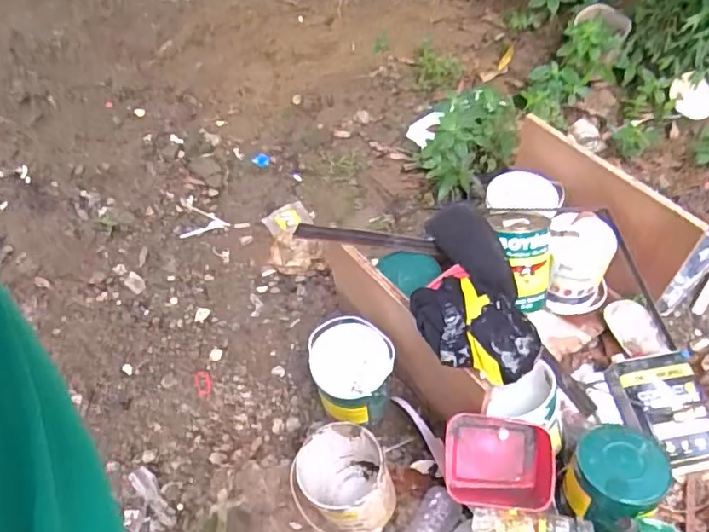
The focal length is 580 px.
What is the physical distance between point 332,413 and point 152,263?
29.59 inches

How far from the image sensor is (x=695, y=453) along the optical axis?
121.7cm

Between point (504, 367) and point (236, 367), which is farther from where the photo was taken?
point (236, 367)

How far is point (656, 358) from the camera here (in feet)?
4.358

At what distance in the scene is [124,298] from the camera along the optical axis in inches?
65.26

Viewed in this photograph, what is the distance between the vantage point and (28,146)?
2079 mm

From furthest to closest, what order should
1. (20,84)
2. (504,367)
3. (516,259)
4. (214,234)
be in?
1. (20,84)
2. (214,234)
3. (516,259)
4. (504,367)

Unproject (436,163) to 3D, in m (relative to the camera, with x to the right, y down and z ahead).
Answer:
(0.231, -0.290, 1.641)

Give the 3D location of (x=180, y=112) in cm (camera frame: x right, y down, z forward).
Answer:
(-62.9, -55.1, 206.9)

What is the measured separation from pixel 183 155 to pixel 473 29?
1.173 meters

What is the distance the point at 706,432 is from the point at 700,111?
3.505 ft

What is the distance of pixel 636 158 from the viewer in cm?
176.7

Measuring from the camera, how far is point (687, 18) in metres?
1.628

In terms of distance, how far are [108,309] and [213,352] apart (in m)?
0.366

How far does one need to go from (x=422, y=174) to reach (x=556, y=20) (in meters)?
0.729

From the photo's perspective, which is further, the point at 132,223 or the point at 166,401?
the point at 132,223

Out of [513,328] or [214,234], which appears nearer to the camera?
[513,328]

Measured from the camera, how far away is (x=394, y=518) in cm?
127.0

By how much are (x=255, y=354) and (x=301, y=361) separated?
127 millimetres

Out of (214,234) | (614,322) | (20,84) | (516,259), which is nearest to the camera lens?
(516,259)

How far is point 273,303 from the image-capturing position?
1.635 m

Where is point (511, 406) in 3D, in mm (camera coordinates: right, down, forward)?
(333, 297, 1238)

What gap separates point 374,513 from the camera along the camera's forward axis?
1149mm
